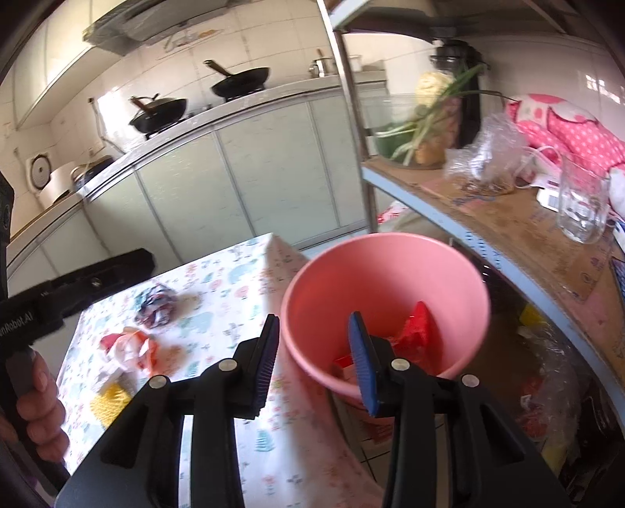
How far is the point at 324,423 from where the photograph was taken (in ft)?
0.613

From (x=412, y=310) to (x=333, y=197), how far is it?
2.685ft

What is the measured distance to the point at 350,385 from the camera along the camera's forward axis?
170mm

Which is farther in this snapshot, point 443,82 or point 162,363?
point 443,82

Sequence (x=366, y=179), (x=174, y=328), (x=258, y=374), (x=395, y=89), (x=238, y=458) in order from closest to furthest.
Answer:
(x=258, y=374), (x=238, y=458), (x=174, y=328), (x=366, y=179), (x=395, y=89)

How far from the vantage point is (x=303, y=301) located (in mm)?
286

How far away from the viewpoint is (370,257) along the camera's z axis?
0.334 meters

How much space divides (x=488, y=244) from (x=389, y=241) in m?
0.137

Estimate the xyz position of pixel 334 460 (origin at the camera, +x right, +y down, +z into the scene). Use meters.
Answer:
(0.017, 0.166, 0.147)

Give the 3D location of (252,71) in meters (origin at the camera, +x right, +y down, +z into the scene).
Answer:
(-0.281, -0.858, 0.835)

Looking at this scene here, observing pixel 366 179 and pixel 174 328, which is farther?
pixel 366 179

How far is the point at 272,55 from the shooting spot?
1064mm

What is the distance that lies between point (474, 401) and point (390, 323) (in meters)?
0.346

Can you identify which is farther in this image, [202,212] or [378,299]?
[202,212]

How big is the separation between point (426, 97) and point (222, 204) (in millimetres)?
879

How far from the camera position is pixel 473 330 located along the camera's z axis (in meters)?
0.192

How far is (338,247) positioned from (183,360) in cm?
24.8

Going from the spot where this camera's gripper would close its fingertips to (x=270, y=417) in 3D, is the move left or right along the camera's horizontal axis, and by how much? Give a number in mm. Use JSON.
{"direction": "left", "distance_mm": 37}

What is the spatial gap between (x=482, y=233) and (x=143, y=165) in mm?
1125

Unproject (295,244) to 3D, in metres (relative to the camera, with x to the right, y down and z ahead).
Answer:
(-0.089, -0.071, 1.176)

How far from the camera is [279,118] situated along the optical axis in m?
0.837

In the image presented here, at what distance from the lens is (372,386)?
7.1 cm

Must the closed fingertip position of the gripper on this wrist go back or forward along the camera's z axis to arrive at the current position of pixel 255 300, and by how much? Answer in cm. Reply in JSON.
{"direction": "forward", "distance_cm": 16.0}

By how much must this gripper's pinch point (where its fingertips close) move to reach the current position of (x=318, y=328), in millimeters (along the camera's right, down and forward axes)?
(5, 58, 187)

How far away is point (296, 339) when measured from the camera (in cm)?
22.7

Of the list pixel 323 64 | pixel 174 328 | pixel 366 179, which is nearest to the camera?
pixel 174 328

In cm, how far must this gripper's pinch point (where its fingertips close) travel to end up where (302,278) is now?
16.6
